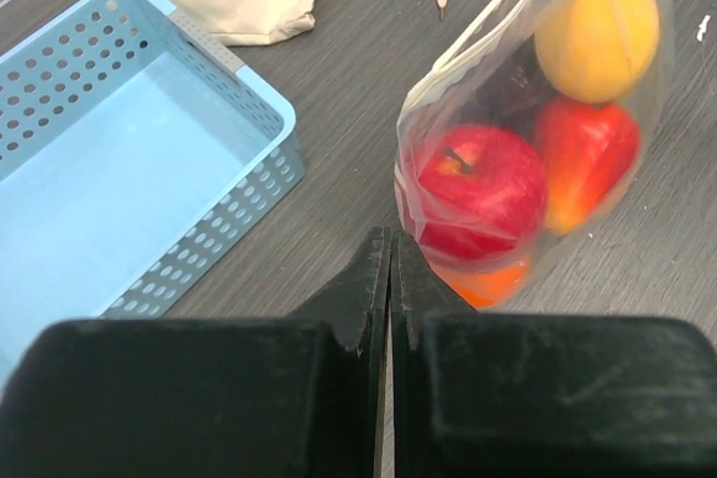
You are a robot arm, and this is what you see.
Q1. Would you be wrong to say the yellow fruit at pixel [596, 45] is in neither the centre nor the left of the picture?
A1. No

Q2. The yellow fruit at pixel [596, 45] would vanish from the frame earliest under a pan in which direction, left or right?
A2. Left

